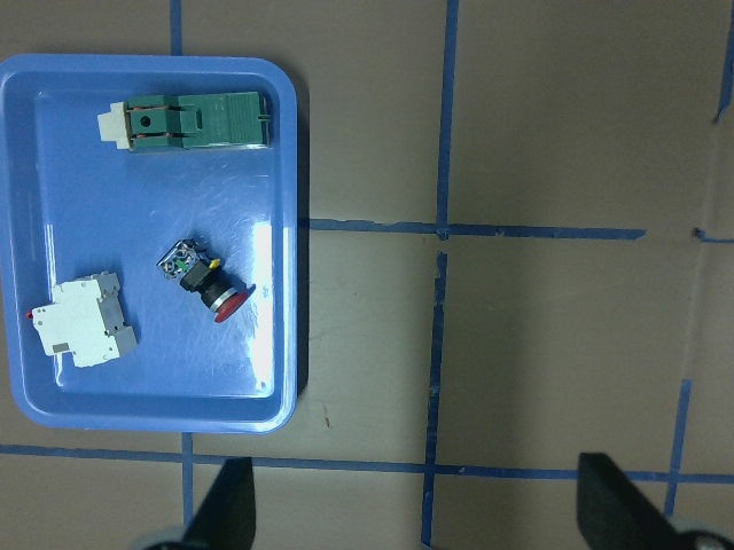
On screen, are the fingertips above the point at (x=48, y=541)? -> Yes
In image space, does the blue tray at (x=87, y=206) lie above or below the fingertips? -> Above
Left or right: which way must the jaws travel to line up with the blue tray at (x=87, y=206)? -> Left
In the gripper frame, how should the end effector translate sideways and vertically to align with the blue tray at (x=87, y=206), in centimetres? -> Left 27.5 cm and up 8.4 cm
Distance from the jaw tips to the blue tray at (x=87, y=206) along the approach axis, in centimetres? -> 33.9 cm
